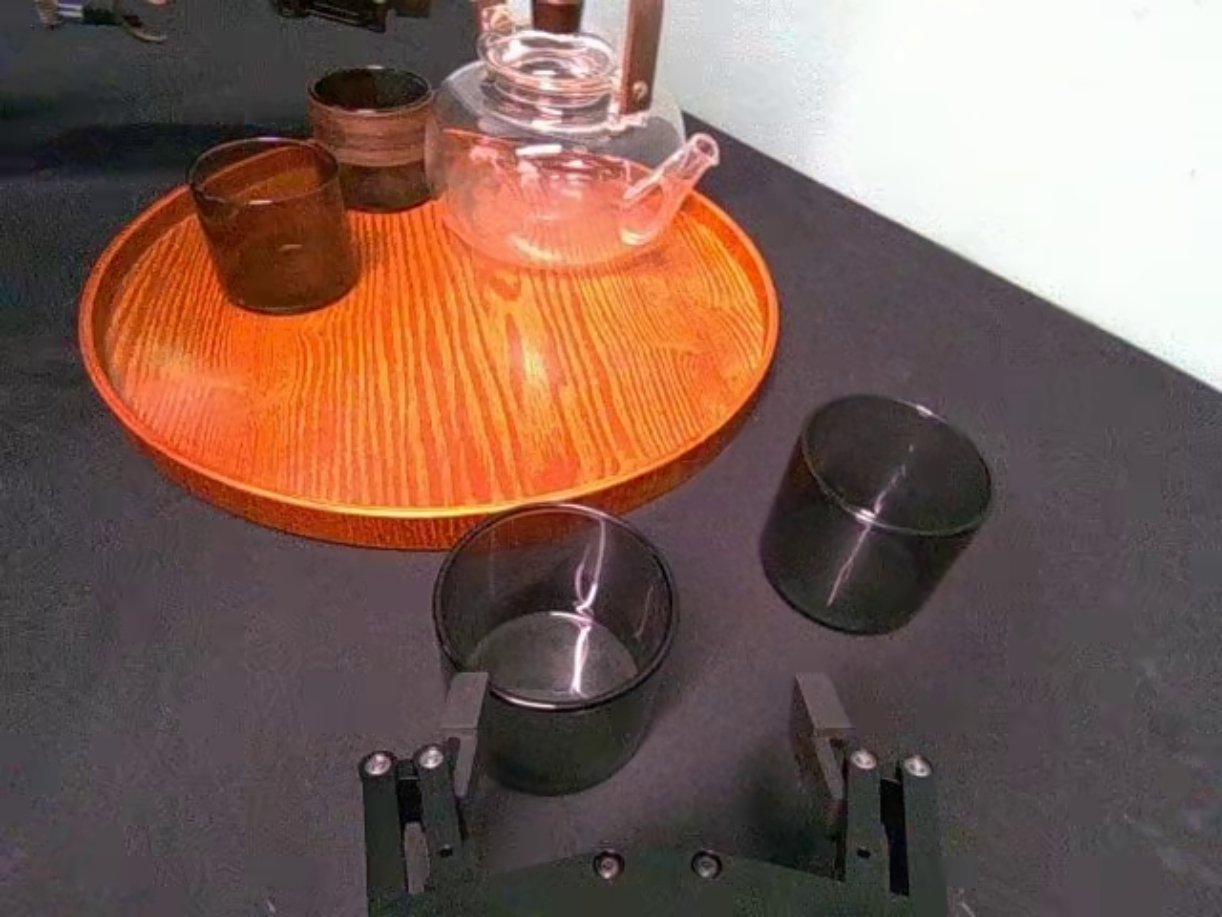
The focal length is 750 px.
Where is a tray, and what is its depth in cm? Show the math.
Pixel: (419, 404)
Edge pixels: (86, 366), (767, 373)
Span in pixels = √((767 − 86)² + (373 − 366)²) = 681 px
True span ≈ 28.6 cm
Depth = focal length × true span / span in pixels = 750 × 28.6 / 681 = 31.5 cm
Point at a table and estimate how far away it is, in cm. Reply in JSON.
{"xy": [1072, 726], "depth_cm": 24.9}
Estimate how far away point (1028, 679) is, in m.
0.261
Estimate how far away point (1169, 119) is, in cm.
36.6
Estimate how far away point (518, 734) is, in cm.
19.4
